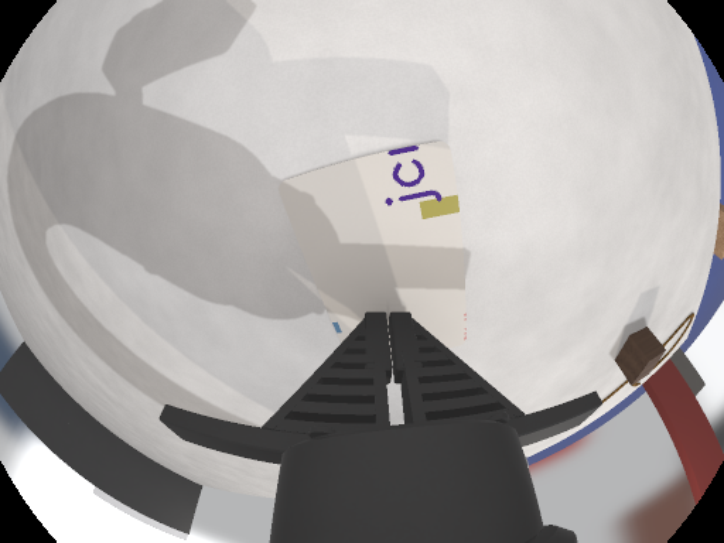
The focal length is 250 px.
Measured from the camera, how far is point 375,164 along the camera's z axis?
0.228ft

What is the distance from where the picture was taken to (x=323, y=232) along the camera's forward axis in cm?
8.1

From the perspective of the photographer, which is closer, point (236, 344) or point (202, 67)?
point (202, 67)

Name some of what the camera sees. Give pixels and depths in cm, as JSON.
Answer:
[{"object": "cube", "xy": [632, 351], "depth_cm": 10.4}, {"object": "card", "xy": [385, 238], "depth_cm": 8.1}]

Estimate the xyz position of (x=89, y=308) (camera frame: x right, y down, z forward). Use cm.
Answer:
(-21.5, 3.0, 11.5)

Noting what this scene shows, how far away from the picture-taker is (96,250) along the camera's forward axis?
88mm

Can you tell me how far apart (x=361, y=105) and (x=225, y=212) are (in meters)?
0.06

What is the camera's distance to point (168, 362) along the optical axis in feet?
0.43

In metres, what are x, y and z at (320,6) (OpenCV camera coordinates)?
(-0.012, -0.077, 0.044)

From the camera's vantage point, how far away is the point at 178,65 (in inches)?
1.96

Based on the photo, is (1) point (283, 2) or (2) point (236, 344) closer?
(1) point (283, 2)

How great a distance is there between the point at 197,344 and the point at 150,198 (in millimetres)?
82

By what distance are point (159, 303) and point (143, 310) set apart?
0.82 inches

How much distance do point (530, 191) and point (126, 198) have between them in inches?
6.35

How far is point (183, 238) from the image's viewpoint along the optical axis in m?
0.08

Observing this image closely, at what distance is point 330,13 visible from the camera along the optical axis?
45 millimetres

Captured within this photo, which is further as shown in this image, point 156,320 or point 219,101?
point 156,320

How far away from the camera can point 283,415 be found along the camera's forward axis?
0.182 ft
